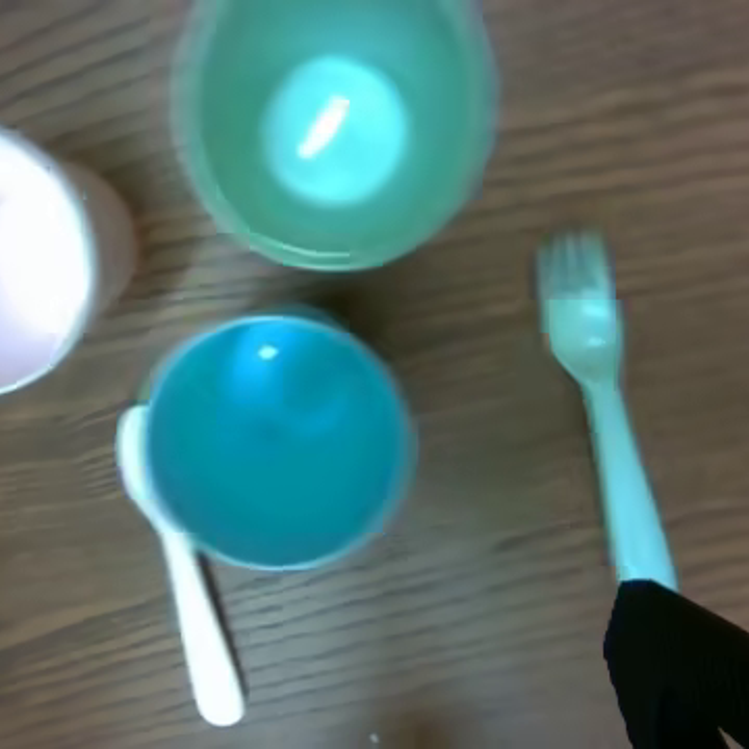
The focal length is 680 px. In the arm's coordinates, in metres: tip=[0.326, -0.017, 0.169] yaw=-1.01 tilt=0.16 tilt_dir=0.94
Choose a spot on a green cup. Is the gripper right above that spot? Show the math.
Green cup: pixel (336, 90)
Where the gripper would land: (301, 386)
Offset right in the image ≈ 0.008 m
Offset up in the image ≈ 0.090 m
Image right, in the arm's axes = (cos(yaw), sin(yaw)) = (cos(-1.01), sin(-1.01)) = (0.532, -0.847)
Image up, in the arm's axes = (-sin(yaw), cos(yaw)) = (0.847, 0.532)
Move = offset right × image right + offset up × image up = 0.008 × (0.532, -0.847) + 0.090 × (0.847, 0.532) = (0.080, 0.041) m
Target = tip + move = (0.326, -0.017) + (0.080, 0.041) = (0.406, 0.024) m
Length of the move = √(0.080² + 0.041²) = 0.090 m
Lined up (within 0.02 m)? 0.090 ≥ 0.02, so no
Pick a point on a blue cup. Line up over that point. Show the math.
Blue cup: pixel (275, 450)
Where the gripper would land: (301, 386)
Offset right in the image ≈ -0.007 m
Offset up in the image ≈ -0.020 m
Image right, in the arm's axes = (cos(yaw), sin(yaw)) = (cos(-1.01), sin(-1.01)) = (0.532, -0.847)
Image up, in the arm's axes = (-sin(yaw), cos(yaw)) = (0.847, 0.532)
Move = offset right × image right + offset up × image up = -0.007 × (0.532, -0.847) + (-0.020) × (0.847, 0.532) = (-0.021, -0.005) m
Target = tip + move = (0.326, -0.017) + (-0.021, -0.005) = (0.305, -0.022) m
Length of the move = √((-0.021)² + (-0.005)²) = 0.022 m
Lined up already (within 0.02 m)? 0.022 ≥ 0.02, so no
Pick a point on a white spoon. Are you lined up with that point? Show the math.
White spoon: pixel (215, 685)
Where the gripper would land: (301, 386)
Offset right in the image ≈ -0.038 m
Offset up in the image ≈ -0.160 m
Image right, in the arm's axes = (cos(yaw), sin(yaw)) = (cos(-1.01), sin(-1.01)) = (0.532, -0.847)
Image up, in the arm's axes = (-sin(yaw), cos(yaw)) = (0.847, 0.532)
Move = offset right × image right + offset up × image up = -0.038 × (0.532, -0.847) + (-0.160) × (0.847, 0.532) = (-0.156, -0.053) m
Target = tip + move = (0.326, -0.017) + (-0.156, -0.053) = (0.170, -0.070) m
Length of the move = √((-0.156)² + (-0.053)²) = 0.165 m
Lined up (within 0.02 m)? 0.165 ≥ 0.02, so no
